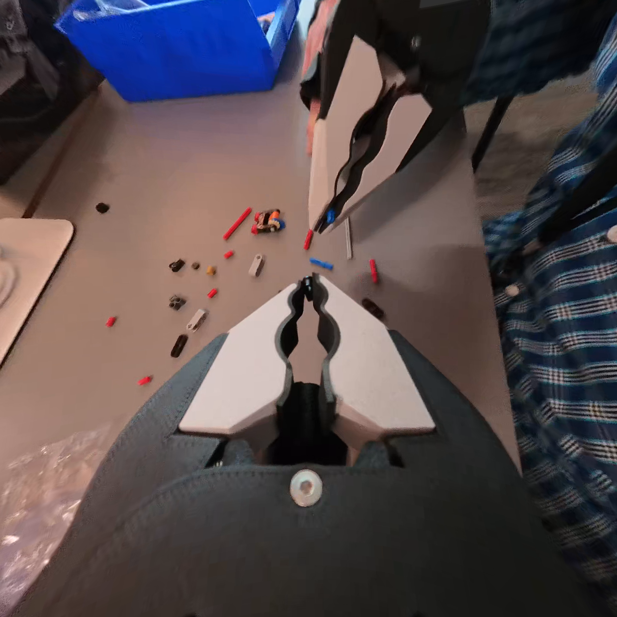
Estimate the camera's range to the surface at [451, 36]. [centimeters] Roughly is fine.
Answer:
15 cm
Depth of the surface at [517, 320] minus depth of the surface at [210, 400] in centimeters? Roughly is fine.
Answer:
14 cm
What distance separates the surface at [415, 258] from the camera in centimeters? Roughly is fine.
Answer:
25 cm
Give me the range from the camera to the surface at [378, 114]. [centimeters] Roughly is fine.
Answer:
17 cm
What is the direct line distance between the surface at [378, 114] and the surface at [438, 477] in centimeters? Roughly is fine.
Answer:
20 cm
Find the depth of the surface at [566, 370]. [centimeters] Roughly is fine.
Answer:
17 cm
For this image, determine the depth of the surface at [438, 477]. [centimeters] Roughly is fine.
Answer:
5 cm
